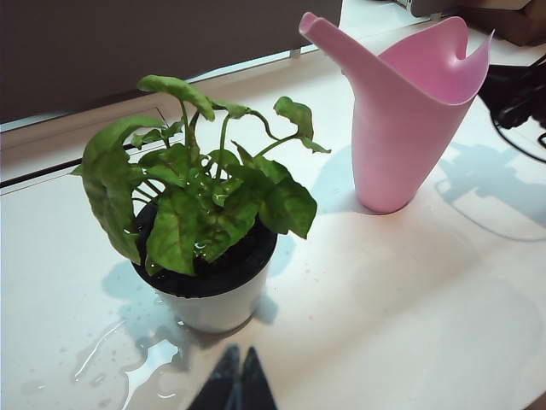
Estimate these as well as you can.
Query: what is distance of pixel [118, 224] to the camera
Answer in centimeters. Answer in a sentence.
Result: The range from the camera to pixel [118, 224] is 21.1cm.
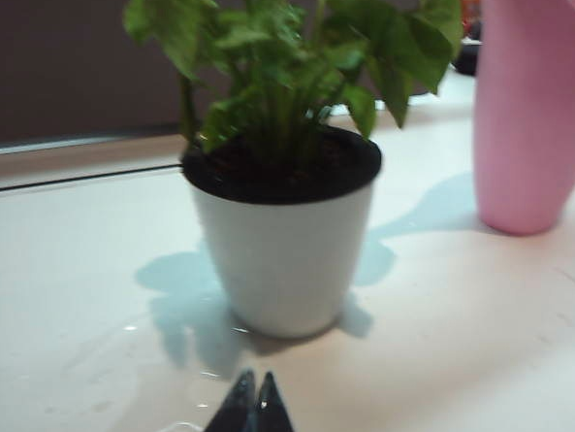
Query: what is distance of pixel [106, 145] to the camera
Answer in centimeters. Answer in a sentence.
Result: The range from the camera to pixel [106, 145] is 68.1cm.
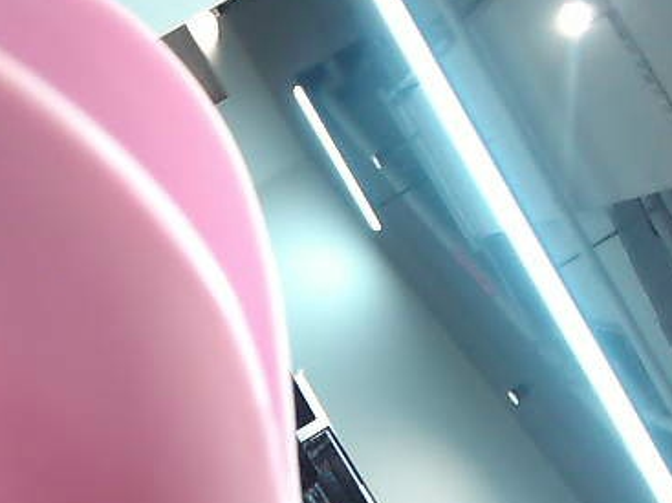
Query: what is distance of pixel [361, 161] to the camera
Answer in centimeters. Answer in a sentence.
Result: The range from the camera to pixel [361, 161] is 558.2cm.
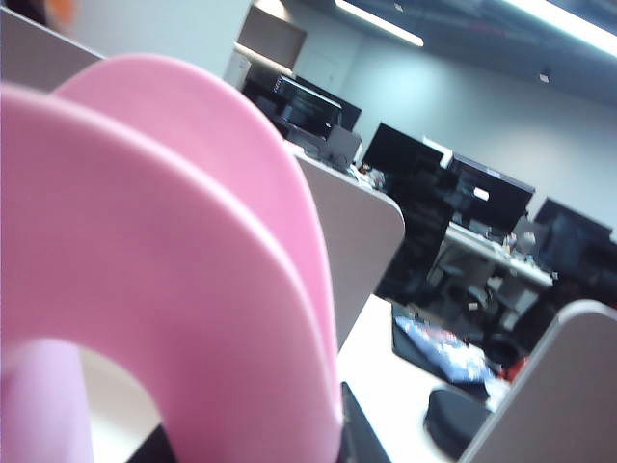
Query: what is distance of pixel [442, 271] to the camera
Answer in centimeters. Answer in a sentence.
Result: The range from the camera to pixel [442, 271] is 288.1cm.
